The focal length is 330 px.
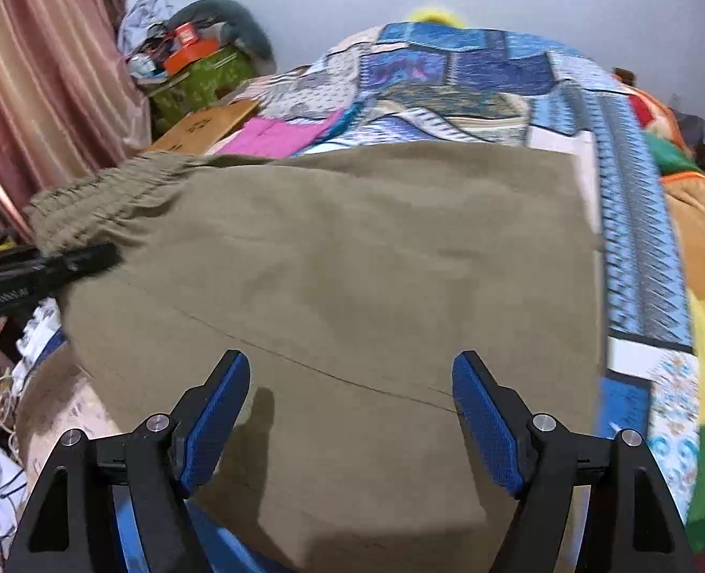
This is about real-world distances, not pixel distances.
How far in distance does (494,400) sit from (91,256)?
0.254 metres

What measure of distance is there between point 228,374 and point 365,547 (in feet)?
0.278

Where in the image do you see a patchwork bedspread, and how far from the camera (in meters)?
(467, 70), 0.518 meters

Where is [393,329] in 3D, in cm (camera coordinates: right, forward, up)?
(2.0, 15.6, -2.0)

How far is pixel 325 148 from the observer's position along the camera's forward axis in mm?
308

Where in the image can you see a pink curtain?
(30, 59)

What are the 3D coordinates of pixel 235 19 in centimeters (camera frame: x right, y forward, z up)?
(-59.3, 117.5, 133.6)

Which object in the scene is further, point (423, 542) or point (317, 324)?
point (317, 324)

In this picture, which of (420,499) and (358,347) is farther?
(358,347)

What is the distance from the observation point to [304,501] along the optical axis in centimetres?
11.0

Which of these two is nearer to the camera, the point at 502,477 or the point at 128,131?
the point at 502,477

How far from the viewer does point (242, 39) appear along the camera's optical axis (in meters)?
1.275

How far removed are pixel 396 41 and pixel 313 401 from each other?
2.507ft

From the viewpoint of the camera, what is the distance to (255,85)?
982 millimetres

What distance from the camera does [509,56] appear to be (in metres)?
0.486

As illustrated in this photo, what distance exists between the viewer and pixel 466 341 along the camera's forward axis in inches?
5.76

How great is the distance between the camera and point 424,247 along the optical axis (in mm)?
186

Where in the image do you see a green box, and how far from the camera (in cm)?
(201,81), 121.3 cm

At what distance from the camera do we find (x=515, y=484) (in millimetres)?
59

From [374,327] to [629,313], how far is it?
196 mm
